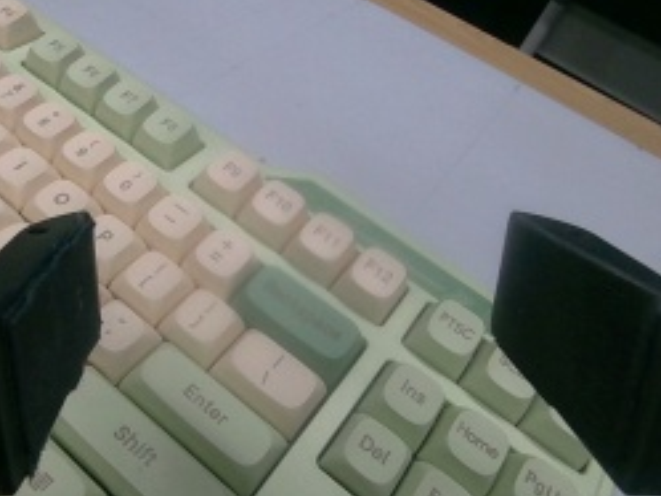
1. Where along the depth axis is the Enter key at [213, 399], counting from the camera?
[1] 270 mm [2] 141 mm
[2]
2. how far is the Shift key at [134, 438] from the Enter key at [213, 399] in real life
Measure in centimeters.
2.1 cm.
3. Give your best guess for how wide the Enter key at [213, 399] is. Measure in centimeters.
1.6 cm.
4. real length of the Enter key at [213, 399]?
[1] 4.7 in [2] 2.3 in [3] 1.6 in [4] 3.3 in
[3]
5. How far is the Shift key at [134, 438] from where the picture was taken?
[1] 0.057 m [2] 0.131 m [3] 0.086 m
[2]
